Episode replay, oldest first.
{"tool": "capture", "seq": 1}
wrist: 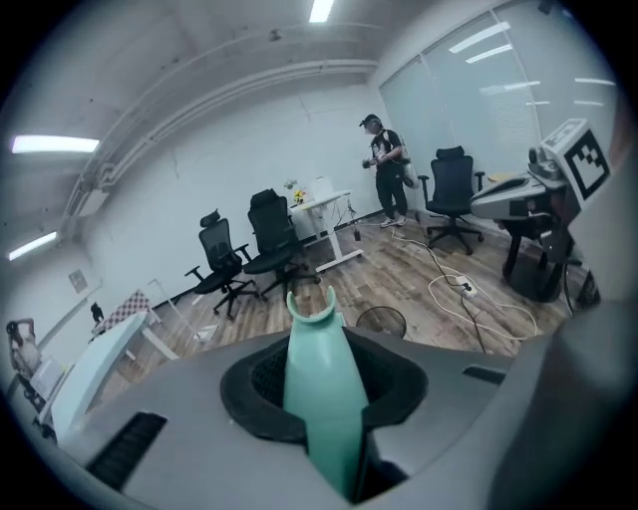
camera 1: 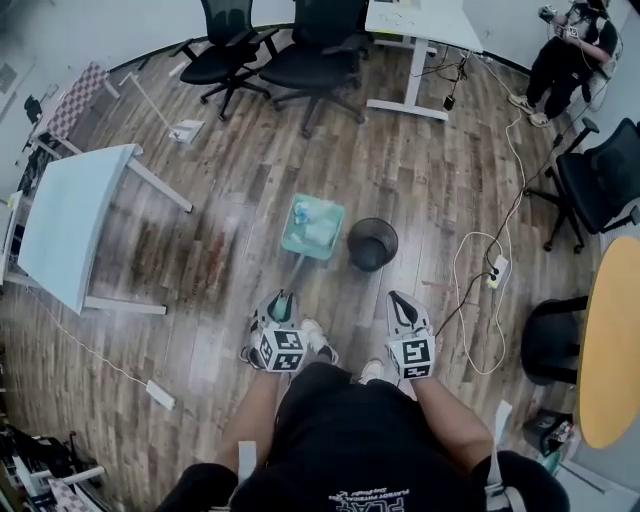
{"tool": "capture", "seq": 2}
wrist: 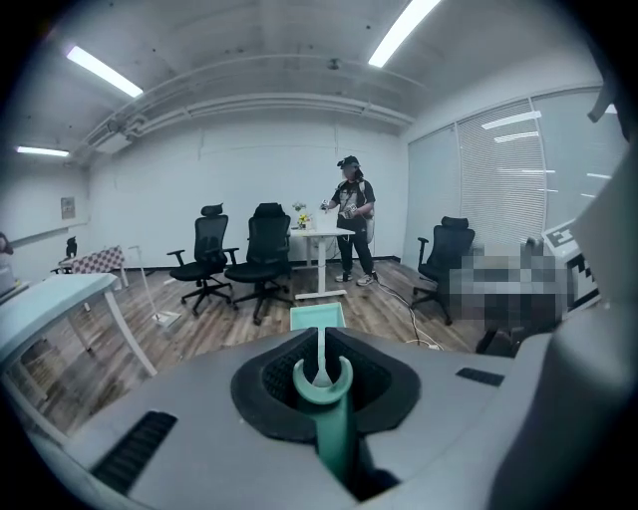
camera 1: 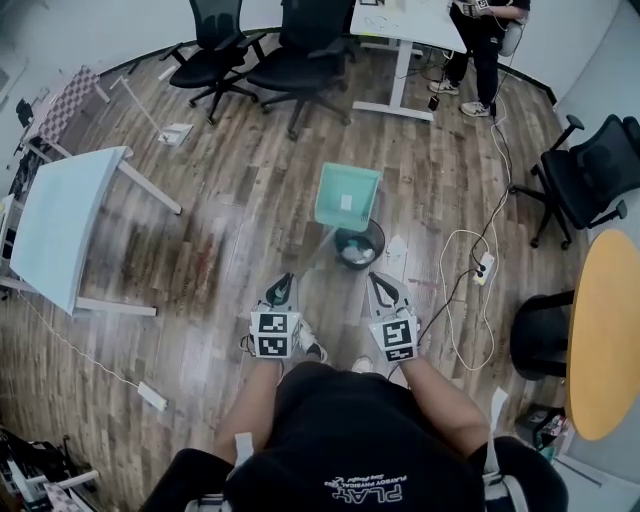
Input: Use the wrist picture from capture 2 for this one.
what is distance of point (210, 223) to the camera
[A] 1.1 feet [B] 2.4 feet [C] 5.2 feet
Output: [C] 5.2 feet
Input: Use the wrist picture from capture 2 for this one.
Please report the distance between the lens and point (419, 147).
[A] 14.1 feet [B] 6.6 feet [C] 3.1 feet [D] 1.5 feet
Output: [B] 6.6 feet
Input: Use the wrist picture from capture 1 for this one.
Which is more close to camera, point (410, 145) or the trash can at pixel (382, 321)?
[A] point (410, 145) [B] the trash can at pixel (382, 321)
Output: [B] the trash can at pixel (382, 321)
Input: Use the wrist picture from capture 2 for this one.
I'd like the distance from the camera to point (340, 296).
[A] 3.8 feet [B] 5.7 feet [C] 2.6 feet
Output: [B] 5.7 feet
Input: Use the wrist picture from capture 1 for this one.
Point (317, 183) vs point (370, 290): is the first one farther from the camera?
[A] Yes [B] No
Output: [A] Yes
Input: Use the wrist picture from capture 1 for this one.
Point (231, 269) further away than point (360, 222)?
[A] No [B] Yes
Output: [A] No
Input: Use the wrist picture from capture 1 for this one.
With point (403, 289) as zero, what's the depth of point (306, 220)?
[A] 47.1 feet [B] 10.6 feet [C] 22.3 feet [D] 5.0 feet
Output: [D] 5.0 feet
